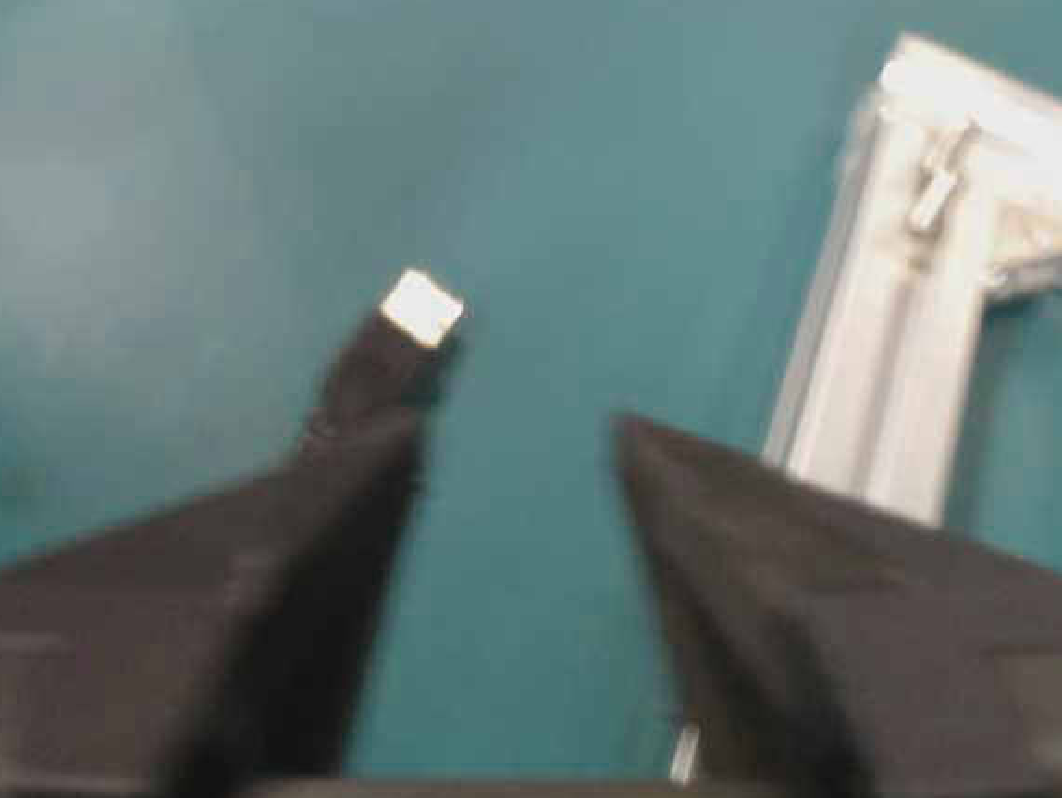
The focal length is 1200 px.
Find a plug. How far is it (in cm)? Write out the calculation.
Location: (422, 304)
Endpoints: (346, 348), (417, 399)
Size in pixels = √((417 − 346)² + (399 − 348)²) = 87 px
Physical size ≈ 1.6 cm
Distance = focal length × physical size ÷ size in pixels = 1200 × 1.6 ÷ 87 = 22.1 cm
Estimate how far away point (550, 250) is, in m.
0.256
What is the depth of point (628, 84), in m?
0.281
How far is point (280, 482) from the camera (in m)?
0.121
